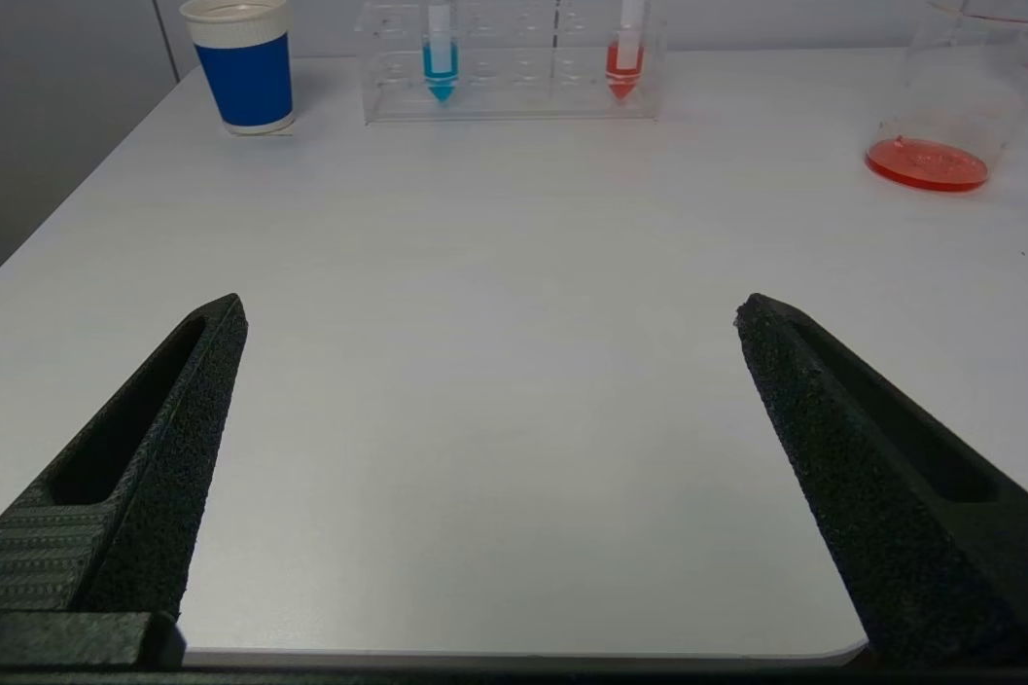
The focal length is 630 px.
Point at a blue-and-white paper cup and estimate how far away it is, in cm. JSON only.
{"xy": [235, 19], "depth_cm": 44.4}
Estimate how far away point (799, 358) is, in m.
0.10
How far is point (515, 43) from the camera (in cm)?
63.8
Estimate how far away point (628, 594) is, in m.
0.21
